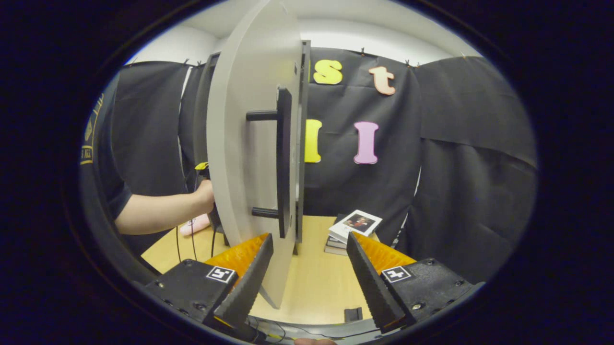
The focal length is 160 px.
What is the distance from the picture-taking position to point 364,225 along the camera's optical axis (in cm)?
63.6

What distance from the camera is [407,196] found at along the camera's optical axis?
3.205 feet

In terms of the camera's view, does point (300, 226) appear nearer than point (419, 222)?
Yes

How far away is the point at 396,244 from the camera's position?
1.110m

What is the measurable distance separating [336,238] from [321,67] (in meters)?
1.100

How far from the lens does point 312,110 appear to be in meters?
0.846

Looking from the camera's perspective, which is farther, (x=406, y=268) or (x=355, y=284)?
(x=355, y=284)

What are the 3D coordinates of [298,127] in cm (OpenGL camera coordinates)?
(-2.9, 14.8, -39.4)

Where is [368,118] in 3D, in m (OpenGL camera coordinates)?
(0.361, 0.404, -0.834)

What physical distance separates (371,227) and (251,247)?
63.5 cm

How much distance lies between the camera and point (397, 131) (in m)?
0.845

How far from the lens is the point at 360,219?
2.245 feet

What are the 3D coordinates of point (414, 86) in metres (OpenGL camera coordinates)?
(0.753, 0.734, -0.719)

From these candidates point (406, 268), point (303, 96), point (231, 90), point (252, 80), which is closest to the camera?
point (406, 268)

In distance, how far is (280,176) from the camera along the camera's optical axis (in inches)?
5.24

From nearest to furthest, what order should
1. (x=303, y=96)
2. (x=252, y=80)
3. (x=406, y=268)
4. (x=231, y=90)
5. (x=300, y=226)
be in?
1. (x=406, y=268)
2. (x=231, y=90)
3. (x=252, y=80)
4. (x=303, y=96)
5. (x=300, y=226)

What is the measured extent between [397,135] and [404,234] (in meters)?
0.900

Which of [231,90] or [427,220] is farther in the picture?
[427,220]

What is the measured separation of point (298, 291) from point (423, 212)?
98.9 cm

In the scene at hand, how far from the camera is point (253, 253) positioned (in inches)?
3.96

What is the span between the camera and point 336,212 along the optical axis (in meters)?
1.030

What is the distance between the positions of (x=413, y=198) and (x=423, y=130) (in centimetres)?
58.0

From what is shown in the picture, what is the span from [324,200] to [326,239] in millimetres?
353
